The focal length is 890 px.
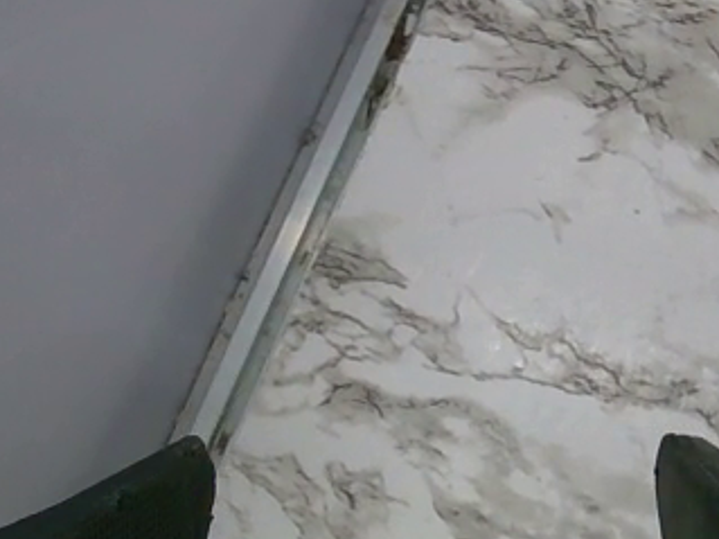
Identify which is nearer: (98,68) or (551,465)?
(98,68)

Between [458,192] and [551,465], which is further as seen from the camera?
[458,192]

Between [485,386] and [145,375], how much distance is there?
0.454 ft

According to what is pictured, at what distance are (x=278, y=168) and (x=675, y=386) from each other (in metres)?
0.20

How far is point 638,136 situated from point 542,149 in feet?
0.13

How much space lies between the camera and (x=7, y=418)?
0.977 ft

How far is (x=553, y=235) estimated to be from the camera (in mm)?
352

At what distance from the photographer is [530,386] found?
341 millimetres

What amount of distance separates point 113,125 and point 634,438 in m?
0.21

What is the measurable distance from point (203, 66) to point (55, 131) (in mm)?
71

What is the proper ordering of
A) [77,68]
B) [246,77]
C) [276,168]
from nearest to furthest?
1. [77,68]
2. [246,77]
3. [276,168]

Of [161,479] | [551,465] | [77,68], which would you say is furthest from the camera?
[551,465]

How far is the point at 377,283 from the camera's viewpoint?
36.7 centimetres

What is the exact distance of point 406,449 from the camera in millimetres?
348

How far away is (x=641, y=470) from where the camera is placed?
1.058 feet

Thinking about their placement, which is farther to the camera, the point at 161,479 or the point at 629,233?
the point at 629,233

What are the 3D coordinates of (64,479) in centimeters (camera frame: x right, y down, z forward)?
(-11.0, 7.9, 34.3)

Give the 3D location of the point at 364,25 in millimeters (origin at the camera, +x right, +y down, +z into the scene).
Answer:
(3, -109, 412)

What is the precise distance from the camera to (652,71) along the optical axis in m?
0.36

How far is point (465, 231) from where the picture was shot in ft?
1.19

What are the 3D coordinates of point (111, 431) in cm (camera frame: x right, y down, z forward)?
(-9.7, 6.5, 36.0)

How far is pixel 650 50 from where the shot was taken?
358mm

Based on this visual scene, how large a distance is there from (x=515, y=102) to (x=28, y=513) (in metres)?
0.24
